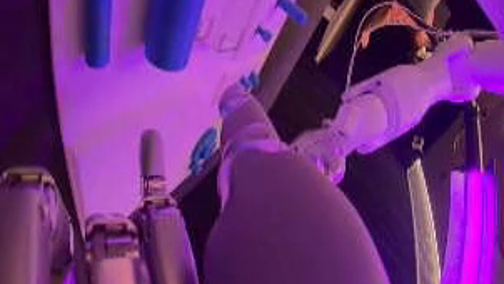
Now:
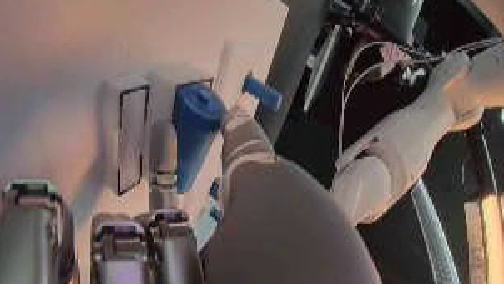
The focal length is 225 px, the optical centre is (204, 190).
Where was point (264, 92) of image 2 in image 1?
[293, 9]
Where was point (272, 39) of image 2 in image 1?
out of view
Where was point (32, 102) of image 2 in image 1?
out of view
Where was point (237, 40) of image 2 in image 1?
out of view
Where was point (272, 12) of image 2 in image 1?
out of view
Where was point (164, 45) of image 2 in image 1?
out of view
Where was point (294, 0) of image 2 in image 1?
out of view
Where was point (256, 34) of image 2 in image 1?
out of view
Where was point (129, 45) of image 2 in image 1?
out of view
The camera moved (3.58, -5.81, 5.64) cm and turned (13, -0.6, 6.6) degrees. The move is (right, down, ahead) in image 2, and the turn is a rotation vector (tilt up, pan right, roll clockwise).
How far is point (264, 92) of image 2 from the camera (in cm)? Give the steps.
In image 1: (293, 9)
Lens distortion: too large to triangulate
Depth ≈ 22.2 cm
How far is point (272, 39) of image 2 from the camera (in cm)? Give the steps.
In image 1: out of view, so can't triangulate
Depth ≈ 26.3 cm
